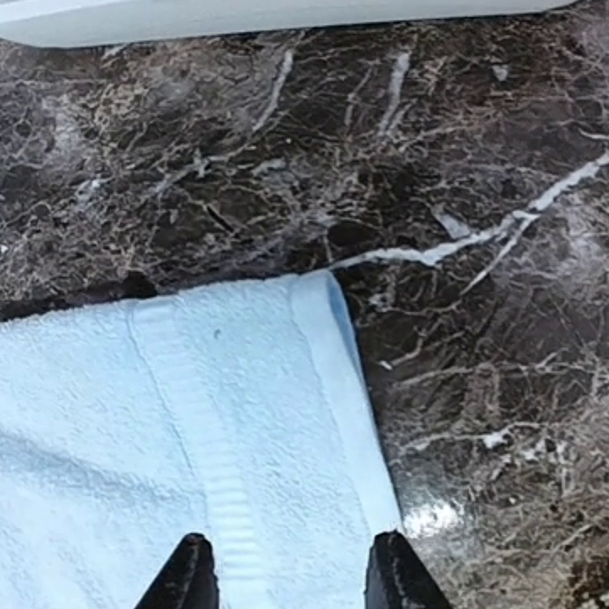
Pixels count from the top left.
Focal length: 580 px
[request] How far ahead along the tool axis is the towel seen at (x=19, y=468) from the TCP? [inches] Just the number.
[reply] 5.0
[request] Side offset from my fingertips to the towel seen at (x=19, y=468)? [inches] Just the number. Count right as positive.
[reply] -5.4
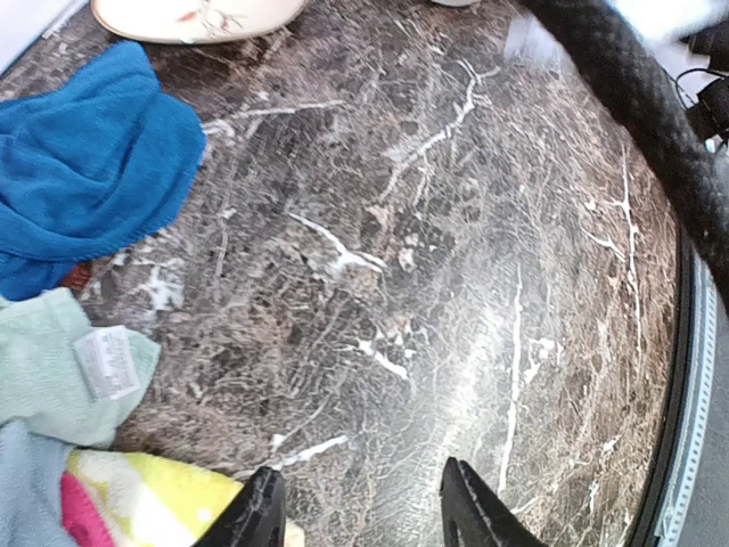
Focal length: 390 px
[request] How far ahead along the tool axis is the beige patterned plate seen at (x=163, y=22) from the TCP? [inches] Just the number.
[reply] 9.6
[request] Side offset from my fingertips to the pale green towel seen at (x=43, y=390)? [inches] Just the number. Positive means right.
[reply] -5.3
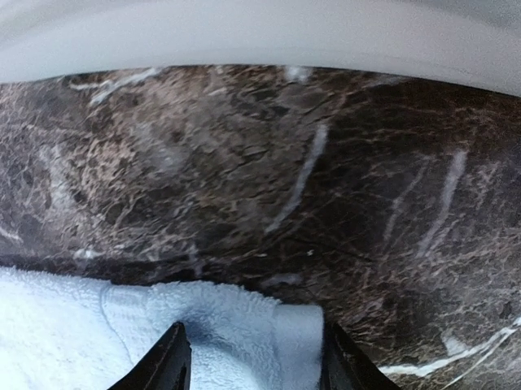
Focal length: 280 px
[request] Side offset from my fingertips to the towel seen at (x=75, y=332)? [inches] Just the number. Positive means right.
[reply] -3.4
